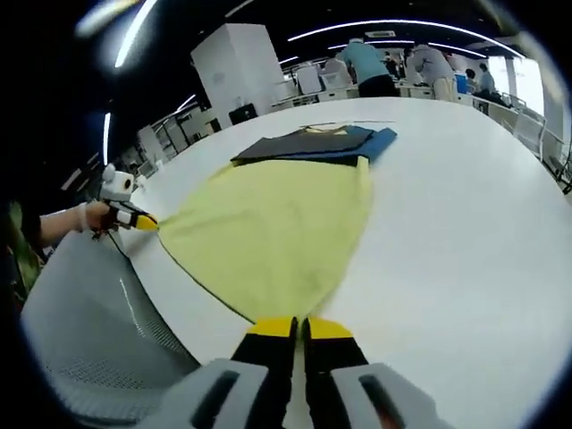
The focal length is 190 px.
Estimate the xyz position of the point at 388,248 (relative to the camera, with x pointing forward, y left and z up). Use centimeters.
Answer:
(13.4, -7.1, -1.6)

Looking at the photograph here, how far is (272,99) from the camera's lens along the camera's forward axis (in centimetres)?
249.9

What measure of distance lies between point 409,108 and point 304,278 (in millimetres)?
689

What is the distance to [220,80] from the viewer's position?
2162mm

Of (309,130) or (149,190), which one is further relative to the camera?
(149,190)

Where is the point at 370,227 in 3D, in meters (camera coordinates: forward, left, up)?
(0.155, -0.064, 0.000)

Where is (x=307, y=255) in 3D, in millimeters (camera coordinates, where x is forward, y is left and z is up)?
(152, -9, -22)

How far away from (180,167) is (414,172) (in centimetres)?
91.1

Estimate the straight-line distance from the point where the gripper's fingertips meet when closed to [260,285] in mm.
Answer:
44

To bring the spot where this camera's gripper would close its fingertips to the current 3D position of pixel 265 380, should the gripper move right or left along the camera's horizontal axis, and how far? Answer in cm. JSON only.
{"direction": "left", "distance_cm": 2.2}

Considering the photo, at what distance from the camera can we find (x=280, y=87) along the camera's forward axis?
2.086m

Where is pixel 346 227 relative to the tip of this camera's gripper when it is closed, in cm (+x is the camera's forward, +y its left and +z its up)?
(3.5, -3.2, 5.6)

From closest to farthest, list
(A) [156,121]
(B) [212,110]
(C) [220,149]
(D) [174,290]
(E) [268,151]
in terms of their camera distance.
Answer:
1. (D) [174,290]
2. (E) [268,151]
3. (C) [220,149]
4. (B) [212,110]
5. (A) [156,121]

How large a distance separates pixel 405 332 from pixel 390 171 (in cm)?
19.2

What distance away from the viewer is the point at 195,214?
276 mm

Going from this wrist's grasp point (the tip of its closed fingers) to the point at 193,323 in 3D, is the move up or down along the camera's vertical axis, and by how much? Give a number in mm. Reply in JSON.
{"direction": "down", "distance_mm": 27}

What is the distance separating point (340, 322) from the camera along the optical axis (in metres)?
0.105

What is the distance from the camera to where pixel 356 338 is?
0.094 metres

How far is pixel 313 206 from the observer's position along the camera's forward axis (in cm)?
19.8

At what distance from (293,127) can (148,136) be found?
593.4cm

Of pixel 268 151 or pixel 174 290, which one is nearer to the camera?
pixel 174 290

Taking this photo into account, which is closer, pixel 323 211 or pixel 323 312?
pixel 323 312

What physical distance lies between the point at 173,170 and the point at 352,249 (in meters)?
0.951

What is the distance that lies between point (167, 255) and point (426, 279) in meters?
0.296

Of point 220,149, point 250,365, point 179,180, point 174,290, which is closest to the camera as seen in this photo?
point 250,365

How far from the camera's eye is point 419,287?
0.336 ft

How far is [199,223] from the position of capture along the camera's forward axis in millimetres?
248
